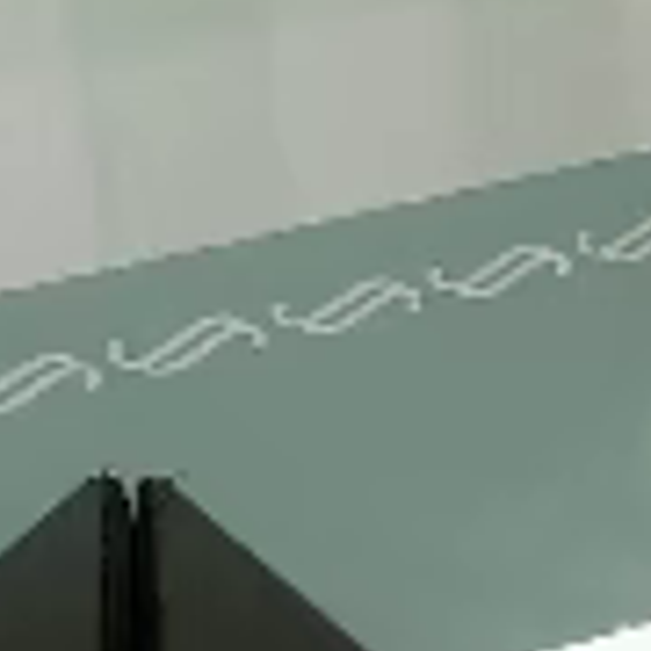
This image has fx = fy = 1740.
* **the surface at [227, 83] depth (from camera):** 336 mm
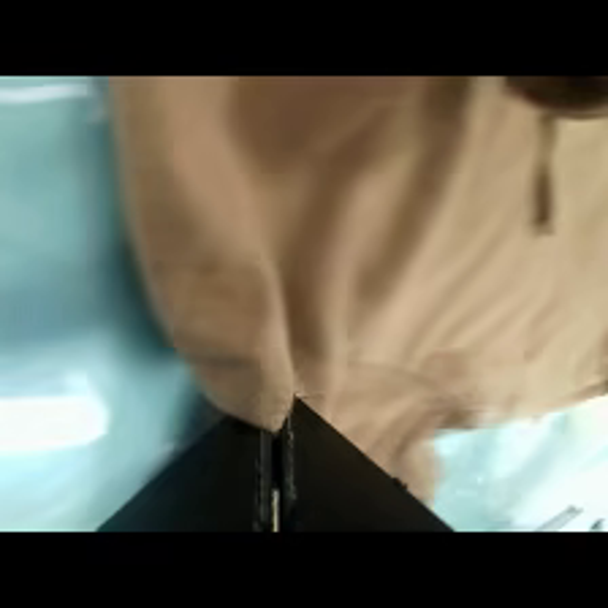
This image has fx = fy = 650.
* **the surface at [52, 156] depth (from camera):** 133 mm
